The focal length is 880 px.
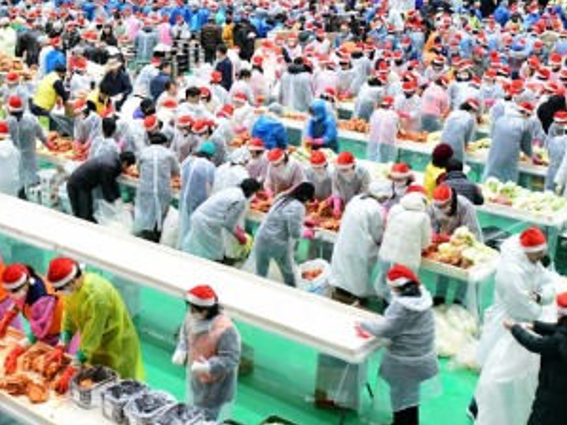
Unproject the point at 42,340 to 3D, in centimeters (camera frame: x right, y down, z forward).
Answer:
(-164, 87, 592)

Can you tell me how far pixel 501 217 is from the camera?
936 cm

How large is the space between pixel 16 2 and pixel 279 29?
7.89 metres

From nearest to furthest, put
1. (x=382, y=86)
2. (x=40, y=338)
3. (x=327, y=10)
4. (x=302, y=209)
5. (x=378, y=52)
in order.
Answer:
(x=40, y=338), (x=302, y=209), (x=382, y=86), (x=378, y=52), (x=327, y=10)

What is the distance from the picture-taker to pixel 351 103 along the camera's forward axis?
14586 millimetres

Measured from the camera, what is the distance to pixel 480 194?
8.63m

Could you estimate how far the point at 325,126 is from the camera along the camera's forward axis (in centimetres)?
1106

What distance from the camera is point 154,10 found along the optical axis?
21904 mm

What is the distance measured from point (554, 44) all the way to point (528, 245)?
1290 centimetres

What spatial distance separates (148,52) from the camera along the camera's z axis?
19182 millimetres

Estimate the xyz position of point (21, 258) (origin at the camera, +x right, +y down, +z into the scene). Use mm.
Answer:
(-2457, 438, 8094)

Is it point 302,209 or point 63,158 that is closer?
point 302,209

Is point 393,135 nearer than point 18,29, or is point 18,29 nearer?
point 393,135

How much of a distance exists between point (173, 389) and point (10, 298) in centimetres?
152

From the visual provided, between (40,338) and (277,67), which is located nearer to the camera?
(40,338)

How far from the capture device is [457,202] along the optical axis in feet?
26.4

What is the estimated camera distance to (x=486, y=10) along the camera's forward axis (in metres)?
25.4

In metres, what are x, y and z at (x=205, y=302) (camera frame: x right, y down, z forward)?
(-0.48, 0.54, 5.36)

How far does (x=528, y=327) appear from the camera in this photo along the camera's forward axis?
5.84 meters

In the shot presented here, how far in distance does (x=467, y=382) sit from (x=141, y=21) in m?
15.0

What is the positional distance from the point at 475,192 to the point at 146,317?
10.8 ft

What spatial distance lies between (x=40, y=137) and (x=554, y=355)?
7.11 metres

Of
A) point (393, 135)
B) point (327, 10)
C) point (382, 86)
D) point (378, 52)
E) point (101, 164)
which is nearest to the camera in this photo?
point (101, 164)
